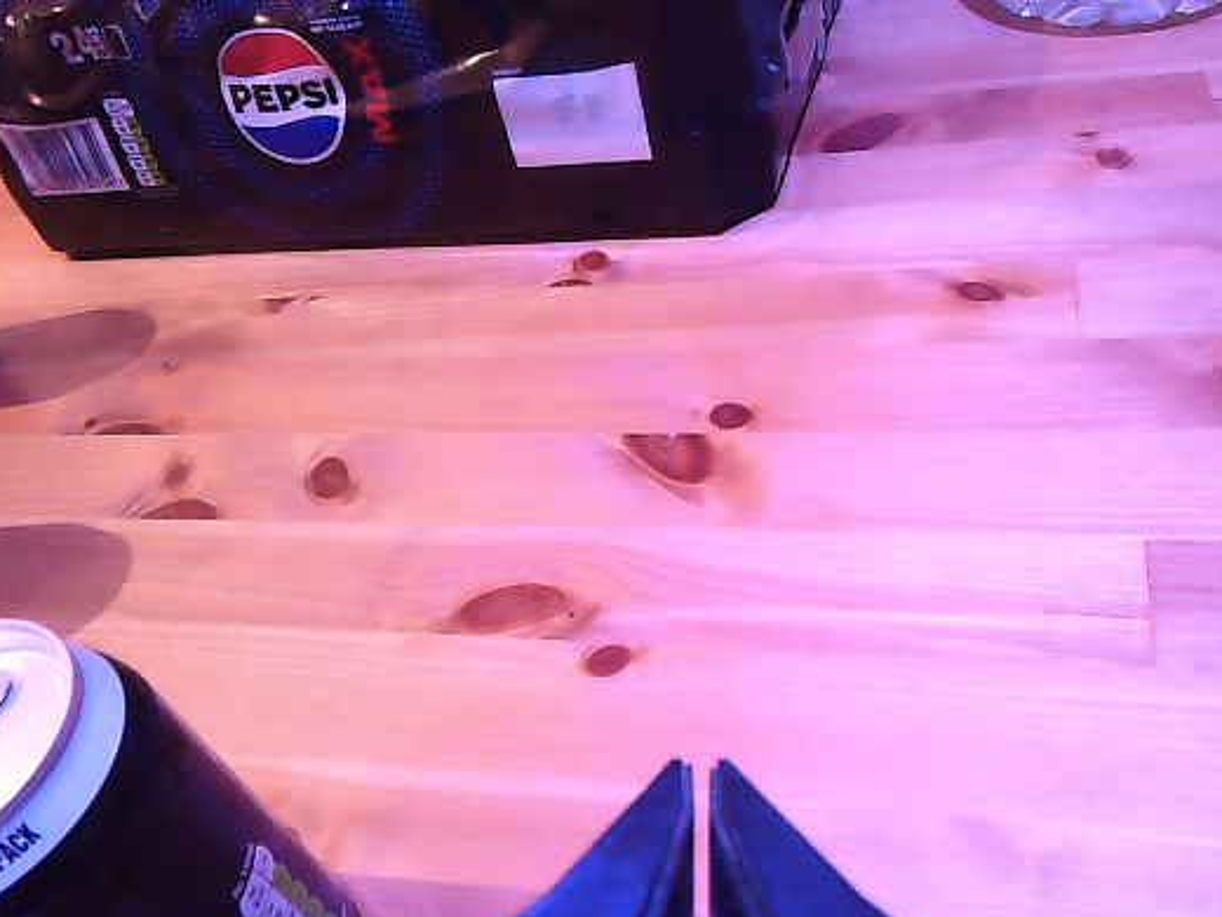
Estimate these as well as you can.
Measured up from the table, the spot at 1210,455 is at 0 mm.
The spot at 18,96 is 85 mm above the table.
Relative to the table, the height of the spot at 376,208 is 21 mm.
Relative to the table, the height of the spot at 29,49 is 104 mm.
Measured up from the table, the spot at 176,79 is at 84 mm.
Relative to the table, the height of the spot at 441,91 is 69 mm.
